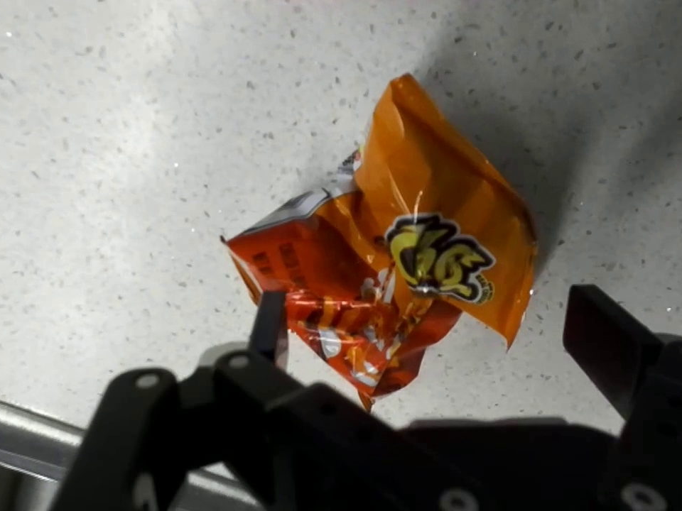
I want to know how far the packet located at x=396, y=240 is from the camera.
171 mm.
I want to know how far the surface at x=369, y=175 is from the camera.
174 mm.
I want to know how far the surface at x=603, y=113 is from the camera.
201 mm.
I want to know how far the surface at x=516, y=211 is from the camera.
171 mm.
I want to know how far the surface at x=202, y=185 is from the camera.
216 mm.
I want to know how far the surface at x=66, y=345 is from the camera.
252 mm.
